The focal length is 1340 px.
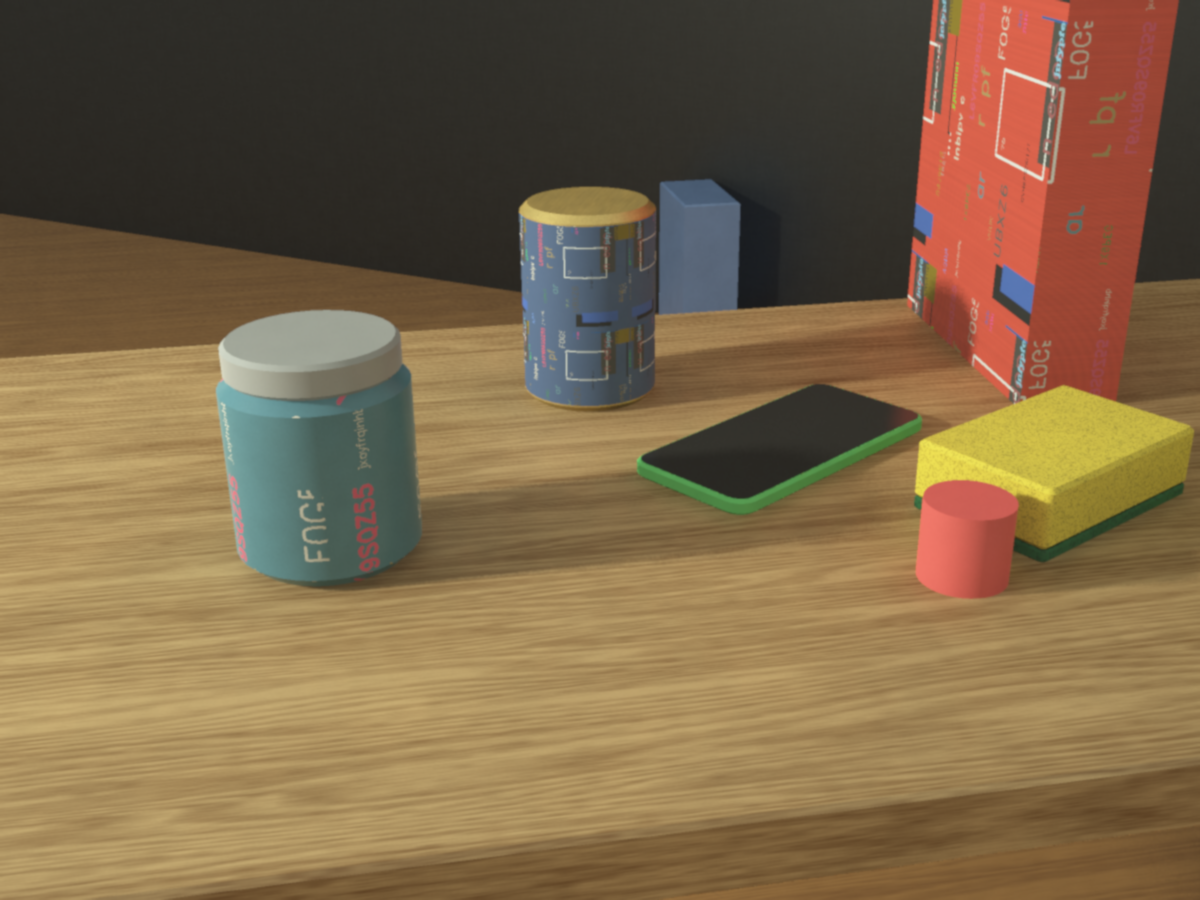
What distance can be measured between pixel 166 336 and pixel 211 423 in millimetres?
2663

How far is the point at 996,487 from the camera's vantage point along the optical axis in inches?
22.20

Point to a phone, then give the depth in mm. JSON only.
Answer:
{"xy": [777, 447], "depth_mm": 673}

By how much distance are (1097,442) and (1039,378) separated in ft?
0.418

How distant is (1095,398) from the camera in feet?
2.159

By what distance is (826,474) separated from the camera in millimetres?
657

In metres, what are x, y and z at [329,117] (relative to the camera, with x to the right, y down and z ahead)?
(-0.732, -0.900, 3.632)

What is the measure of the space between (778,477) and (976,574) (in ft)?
0.402

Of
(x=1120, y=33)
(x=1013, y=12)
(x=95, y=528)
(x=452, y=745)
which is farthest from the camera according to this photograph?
(x=1013, y=12)

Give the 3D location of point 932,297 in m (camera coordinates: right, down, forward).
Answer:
(0.213, -0.098, 0.859)

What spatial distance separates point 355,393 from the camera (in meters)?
0.538

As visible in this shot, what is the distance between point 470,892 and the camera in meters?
0.418

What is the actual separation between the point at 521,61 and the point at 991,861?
92.85 inches

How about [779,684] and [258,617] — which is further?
[258,617]

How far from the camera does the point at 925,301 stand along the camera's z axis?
34.34 inches

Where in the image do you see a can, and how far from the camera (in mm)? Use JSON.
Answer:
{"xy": [588, 297], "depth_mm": 710}

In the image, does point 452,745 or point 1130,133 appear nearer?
point 452,745

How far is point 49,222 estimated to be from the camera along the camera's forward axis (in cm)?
428.9

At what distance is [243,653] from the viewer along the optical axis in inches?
20.41
